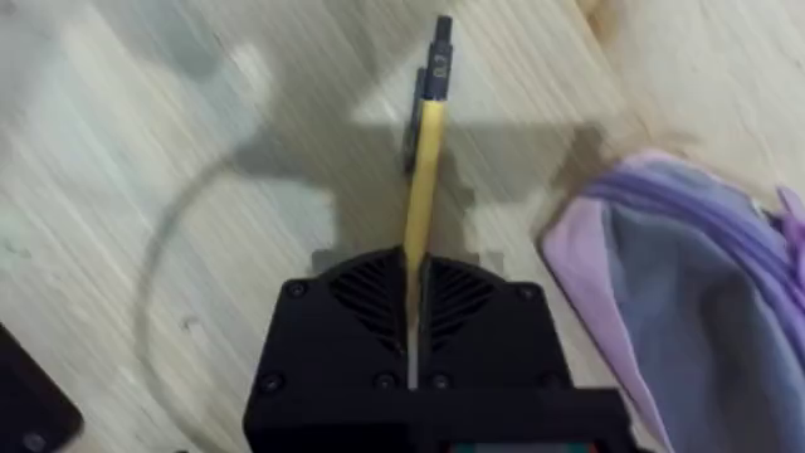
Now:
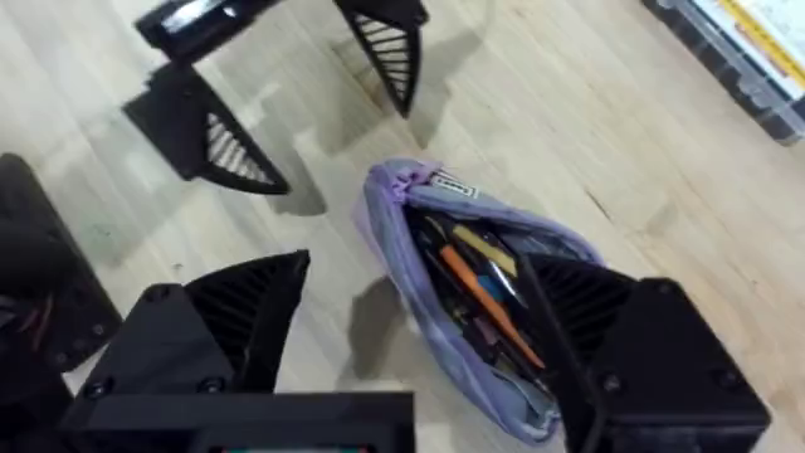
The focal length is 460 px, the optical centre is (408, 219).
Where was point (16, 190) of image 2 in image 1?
out of view
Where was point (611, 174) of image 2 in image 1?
out of view
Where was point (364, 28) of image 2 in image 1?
out of view
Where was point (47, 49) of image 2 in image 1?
out of view
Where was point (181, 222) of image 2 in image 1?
[188, 235]
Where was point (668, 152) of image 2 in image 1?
out of view
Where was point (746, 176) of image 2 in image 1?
out of view
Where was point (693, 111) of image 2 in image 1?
out of view
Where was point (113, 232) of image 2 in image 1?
[35, 247]
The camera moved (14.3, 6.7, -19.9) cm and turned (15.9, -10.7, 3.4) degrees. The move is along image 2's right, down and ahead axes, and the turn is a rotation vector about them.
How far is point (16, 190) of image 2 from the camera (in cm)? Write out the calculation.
Same point in image 1: out of view, so can't triangulate
Depth ≈ 41.5 cm
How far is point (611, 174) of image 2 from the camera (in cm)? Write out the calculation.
Same point in image 1: out of view, so can't triangulate
Depth ≈ 36.9 cm
